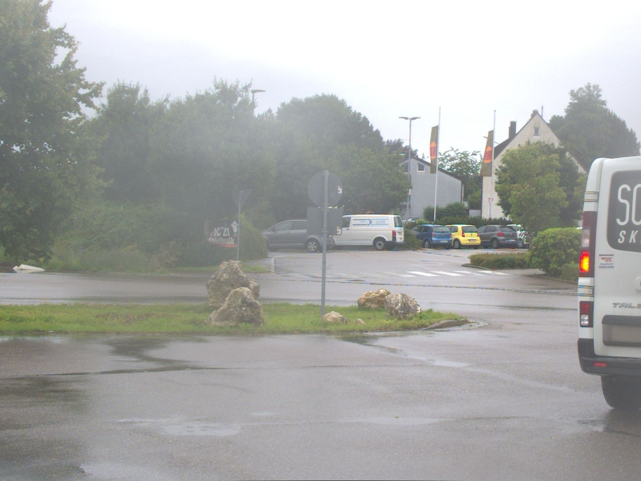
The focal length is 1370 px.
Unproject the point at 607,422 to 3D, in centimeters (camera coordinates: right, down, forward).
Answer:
(210, 132, 1002)

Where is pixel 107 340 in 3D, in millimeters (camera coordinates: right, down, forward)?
(-2697, 1255, 17404)

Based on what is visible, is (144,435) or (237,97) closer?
(144,435)

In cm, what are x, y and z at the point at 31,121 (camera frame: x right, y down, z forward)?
(-448, -183, 2132)

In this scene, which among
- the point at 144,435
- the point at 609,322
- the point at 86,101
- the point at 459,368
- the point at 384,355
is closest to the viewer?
the point at 144,435

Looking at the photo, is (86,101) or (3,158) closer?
(3,158)

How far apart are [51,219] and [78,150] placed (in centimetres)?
123

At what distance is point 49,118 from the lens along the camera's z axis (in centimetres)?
2194

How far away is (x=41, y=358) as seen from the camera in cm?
1394

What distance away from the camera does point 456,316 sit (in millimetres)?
22289

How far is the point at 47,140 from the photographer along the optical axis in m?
21.9

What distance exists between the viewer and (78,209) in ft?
72.8

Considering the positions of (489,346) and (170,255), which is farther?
(170,255)

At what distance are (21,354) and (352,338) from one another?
5754 millimetres

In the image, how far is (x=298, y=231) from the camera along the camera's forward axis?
216 feet

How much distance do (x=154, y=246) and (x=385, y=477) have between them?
41392 millimetres

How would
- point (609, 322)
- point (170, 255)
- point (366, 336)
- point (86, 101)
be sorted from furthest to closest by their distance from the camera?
point (170, 255) > point (86, 101) > point (366, 336) > point (609, 322)

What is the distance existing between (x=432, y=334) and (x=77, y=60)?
25.1 ft

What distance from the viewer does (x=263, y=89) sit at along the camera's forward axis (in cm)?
4952

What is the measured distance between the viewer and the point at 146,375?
12.8 meters

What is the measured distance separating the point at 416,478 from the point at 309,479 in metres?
0.63

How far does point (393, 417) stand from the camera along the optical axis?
10.5 meters

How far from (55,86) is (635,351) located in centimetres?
1356
